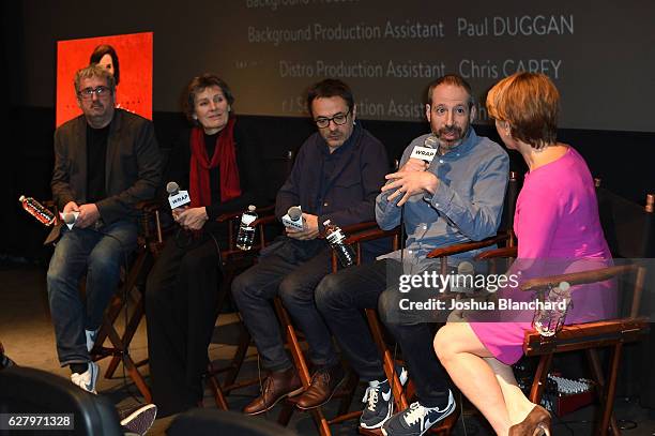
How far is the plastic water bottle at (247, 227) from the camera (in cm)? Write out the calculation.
Endpoints: (250, 205), (244, 251)
Physical span: about 20.2 cm
Span in the image = sqrt((250 - 244)^2 + (251 - 205)^2) = 46 px
Focal length: about 1050 px
Distance = focal length * physical span / span in the image = 1050 * 20.2 / 46 = 461.1 cm
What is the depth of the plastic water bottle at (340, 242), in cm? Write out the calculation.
Endpoints: (325, 220), (352, 265)
Physical span: about 20.6 cm
Span in the image = sqrt((352 - 325)^2 + (265 - 220)^2) = 52 px
Distance = focal length * physical span / span in the image = 1050 * 20.6 / 52 = 416.0 cm
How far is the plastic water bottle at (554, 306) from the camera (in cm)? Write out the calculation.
Endpoints: (560, 282), (549, 337)
Physical span: about 17.8 cm
Span in the image = sqrt((560 - 549)^2 + (337 - 282)^2) = 56 px
Distance = focal length * physical span / span in the image = 1050 * 17.8 / 56 = 333.8 cm
